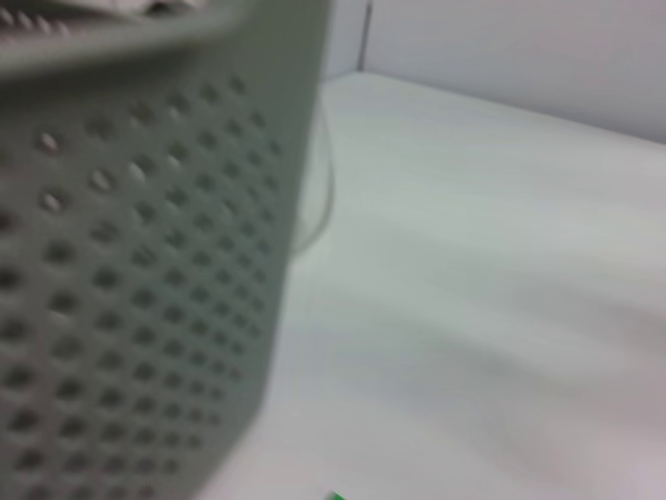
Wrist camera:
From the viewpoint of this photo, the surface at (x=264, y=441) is 24 cm away.
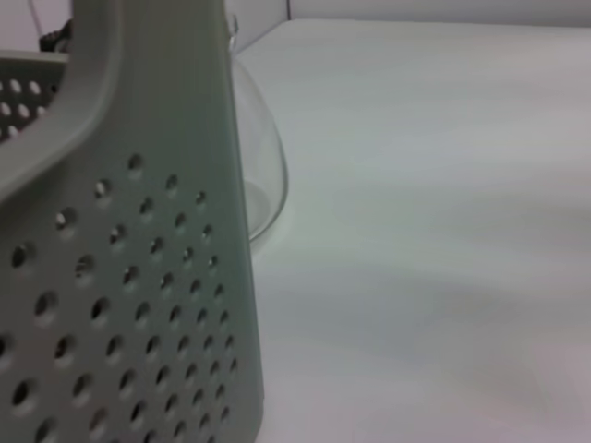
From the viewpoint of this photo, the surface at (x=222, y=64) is 14 cm away.
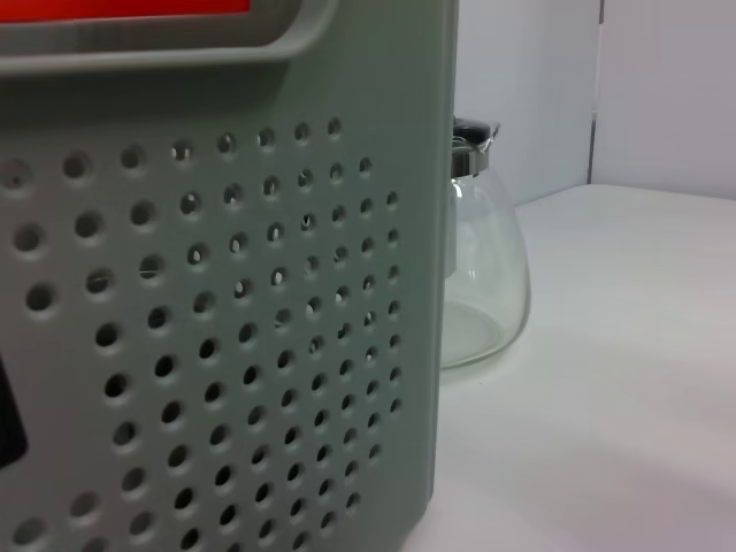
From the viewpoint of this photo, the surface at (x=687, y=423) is 30 cm away.
